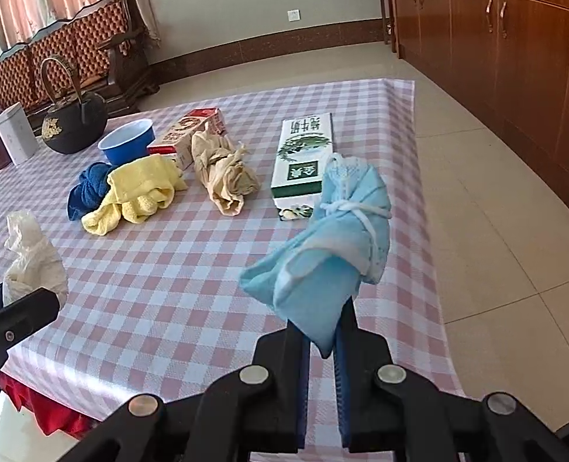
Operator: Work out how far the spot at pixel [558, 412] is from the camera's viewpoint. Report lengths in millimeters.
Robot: The distance between the lens and the spot at pixel [558, 412] is 457 millimeters.
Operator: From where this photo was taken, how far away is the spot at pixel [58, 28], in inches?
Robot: Seen from the camera, the spot at pixel [58, 28] lies at a depth of 83.8 inches.
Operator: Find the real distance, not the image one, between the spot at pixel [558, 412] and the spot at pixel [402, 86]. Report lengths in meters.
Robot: As the crow flies, the spot at pixel [558, 412] to the spot at pixel [402, 86] is 0.664 meters.
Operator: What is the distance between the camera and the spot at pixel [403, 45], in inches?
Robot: The estimated depth of the spot at pixel [403, 45] from the camera is 75.6 inches.
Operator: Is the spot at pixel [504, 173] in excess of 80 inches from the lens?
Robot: Nope
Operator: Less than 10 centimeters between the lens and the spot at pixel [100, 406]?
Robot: Nope
